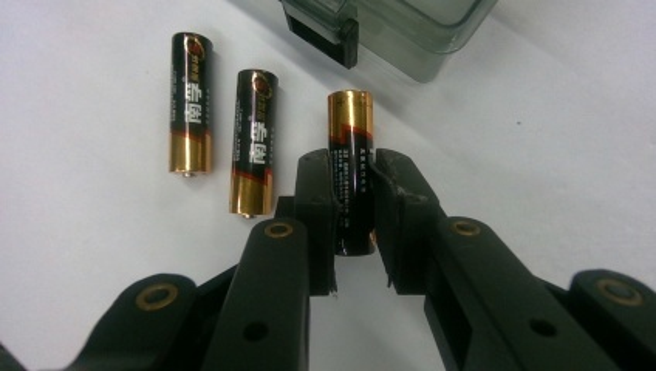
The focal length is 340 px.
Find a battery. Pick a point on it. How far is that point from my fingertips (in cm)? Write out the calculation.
Where the fingertips would meet: at (353, 211), depth ≈ 11.2 cm
Battery: at (251, 183), depth ≈ 11.2 cm
Ahead = object depth − fingertip depth = 11.2 − 11.2 = 0.0 cm
Right of the fingertips ≈ -3.4 cm
Down from the fingertips ≈ -0.9 cm
Distance = √(ahead² + right² + down²) = √(0.0² + (-3.4)² + (-0.9)²) = 3.5 cm
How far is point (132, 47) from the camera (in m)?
0.132
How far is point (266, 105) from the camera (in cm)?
11.3
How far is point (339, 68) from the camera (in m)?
0.121
